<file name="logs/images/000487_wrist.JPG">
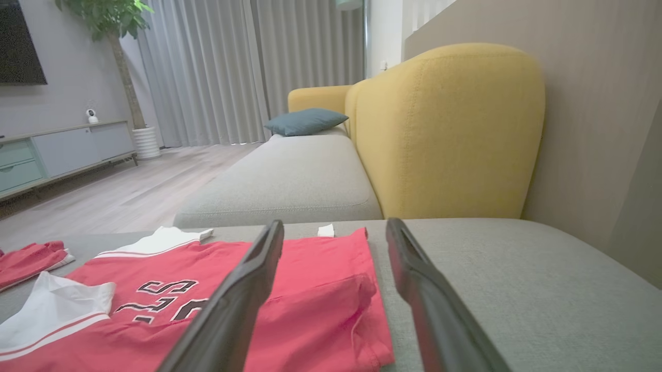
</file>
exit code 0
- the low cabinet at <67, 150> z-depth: 201 cm
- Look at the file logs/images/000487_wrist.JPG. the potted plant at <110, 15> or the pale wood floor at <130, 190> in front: The pale wood floor
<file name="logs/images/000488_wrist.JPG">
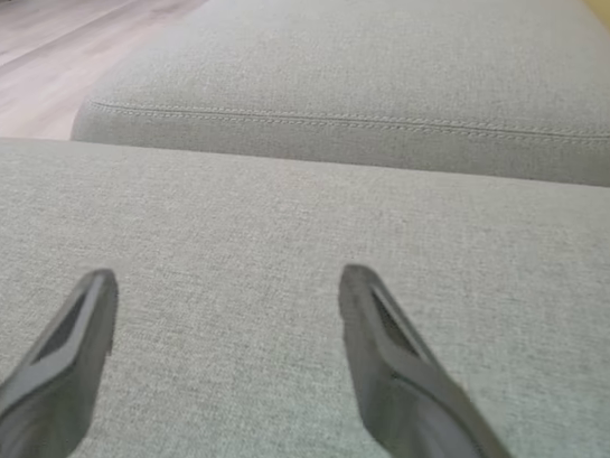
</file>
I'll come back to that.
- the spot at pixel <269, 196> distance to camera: 28 cm
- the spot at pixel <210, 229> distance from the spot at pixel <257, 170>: 8 cm
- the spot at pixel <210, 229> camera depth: 24 cm
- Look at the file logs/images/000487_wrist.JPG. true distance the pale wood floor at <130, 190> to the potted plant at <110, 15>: 203 cm
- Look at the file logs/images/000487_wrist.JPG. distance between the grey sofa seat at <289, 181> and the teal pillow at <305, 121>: 108 cm
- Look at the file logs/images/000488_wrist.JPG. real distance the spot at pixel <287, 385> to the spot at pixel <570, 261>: 13 cm
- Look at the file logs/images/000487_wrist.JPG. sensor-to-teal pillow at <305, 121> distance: 170 cm
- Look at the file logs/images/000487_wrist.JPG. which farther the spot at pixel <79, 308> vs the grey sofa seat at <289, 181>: The grey sofa seat at <289, 181>
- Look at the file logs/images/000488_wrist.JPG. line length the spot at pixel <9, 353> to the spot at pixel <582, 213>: 25 cm
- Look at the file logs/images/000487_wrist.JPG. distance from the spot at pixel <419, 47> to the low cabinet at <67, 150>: 275 cm
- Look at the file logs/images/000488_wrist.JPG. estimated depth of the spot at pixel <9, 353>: 17 cm
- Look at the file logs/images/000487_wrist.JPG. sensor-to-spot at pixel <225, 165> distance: 252 cm
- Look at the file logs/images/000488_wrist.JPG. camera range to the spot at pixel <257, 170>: 32 cm
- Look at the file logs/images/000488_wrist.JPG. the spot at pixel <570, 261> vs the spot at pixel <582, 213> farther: The spot at pixel <582, 213>
